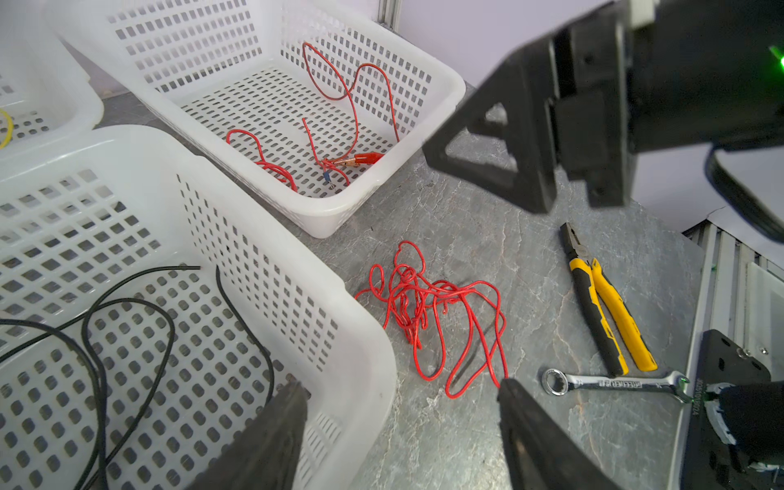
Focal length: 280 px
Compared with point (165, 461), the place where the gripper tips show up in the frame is higher.
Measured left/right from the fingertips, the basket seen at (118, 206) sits 8.4 inches left.
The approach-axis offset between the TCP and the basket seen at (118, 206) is 5.6 inches.
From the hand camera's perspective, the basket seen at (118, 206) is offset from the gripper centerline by 0.6 inches up.
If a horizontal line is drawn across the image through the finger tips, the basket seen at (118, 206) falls above it.
